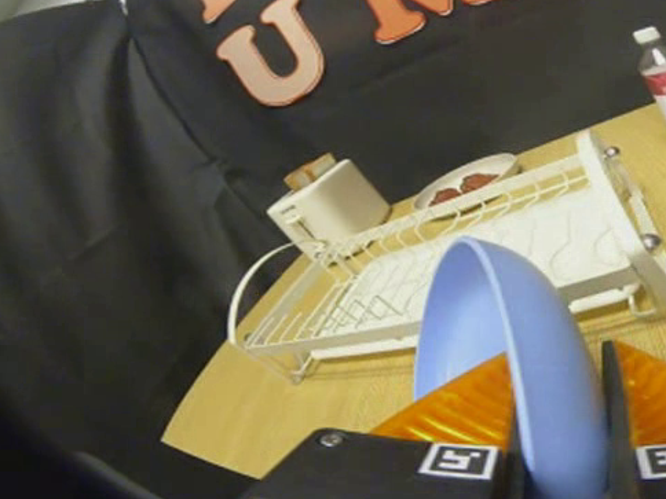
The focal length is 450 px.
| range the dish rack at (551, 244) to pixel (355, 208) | 480 mm |
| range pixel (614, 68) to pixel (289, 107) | 731 mm |
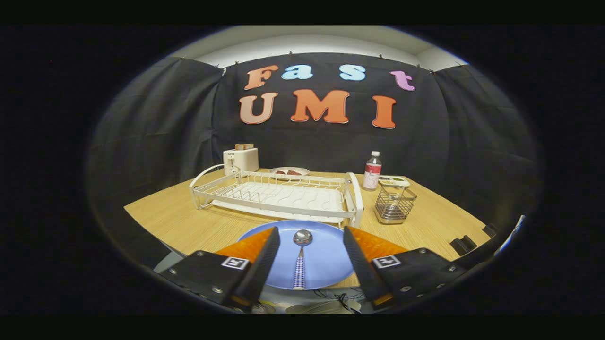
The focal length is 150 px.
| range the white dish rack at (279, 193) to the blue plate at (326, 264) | 355 mm |
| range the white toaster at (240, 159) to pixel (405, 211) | 704 mm |
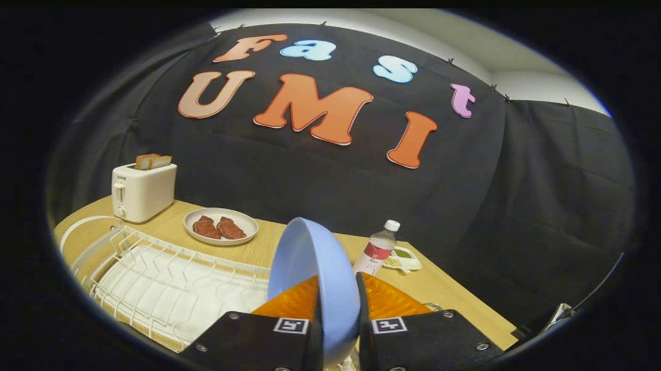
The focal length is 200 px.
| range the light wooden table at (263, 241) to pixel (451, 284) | 604 mm |
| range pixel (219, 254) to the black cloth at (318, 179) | 430 mm |
